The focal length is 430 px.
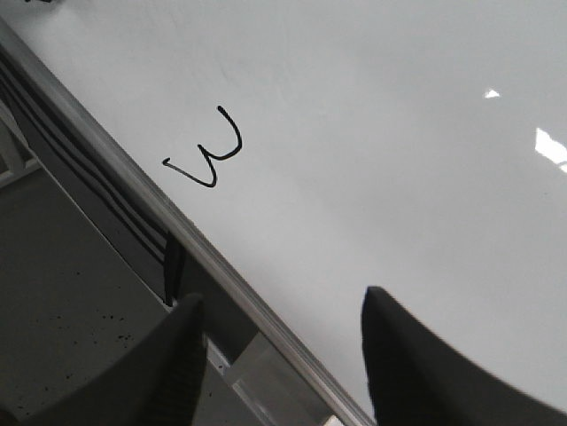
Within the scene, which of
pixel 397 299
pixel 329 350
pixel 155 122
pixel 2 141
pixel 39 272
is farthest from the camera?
pixel 39 272

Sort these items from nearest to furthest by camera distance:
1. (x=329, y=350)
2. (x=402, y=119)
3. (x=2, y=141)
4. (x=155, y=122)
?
(x=402, y=119) → (x=329, y=350) → (x=155, y=122) → (x=2, y=141)

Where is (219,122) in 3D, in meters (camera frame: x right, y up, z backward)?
(-0.051, 0.061, -0.323)

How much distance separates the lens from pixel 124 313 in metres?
1.13

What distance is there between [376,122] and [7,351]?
1.10 metres

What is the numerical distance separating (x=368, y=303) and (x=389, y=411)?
0.93 inches

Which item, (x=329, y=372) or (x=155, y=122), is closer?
(x=329, y=372)

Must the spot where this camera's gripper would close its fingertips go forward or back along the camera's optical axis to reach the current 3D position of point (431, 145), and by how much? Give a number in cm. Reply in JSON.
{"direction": "forward", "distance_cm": 14.0}

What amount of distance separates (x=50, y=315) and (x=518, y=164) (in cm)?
114.0

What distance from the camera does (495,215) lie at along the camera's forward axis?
0.25 m

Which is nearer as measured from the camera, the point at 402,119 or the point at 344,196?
the point at 402,119

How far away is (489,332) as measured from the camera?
0.26 meters

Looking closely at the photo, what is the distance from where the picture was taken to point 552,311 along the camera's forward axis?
0.806 ft

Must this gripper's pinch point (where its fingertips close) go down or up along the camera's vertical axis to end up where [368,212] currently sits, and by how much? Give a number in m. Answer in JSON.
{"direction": "up", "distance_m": 0.026}

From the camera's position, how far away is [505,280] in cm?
25.4

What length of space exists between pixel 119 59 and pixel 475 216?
0.29m

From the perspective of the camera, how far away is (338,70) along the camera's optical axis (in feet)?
0.90

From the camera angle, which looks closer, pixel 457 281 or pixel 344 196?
pixel 457 281

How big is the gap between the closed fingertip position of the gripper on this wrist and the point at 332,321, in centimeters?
20.6

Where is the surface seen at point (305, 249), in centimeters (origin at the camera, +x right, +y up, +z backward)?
(1.3, -3.3, -31.2)

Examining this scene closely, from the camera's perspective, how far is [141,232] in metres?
0.55

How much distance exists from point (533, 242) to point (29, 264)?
119.9 cm

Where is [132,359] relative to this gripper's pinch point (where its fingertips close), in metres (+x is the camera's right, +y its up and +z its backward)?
(-0.029, 0.003, 0.037)

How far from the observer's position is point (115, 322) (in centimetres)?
111.0

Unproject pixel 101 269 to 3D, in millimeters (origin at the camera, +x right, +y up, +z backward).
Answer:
(-495, -175, -1164)

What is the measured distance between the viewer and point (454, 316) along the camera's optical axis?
0.892 feet

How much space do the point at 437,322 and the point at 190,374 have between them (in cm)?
22.1
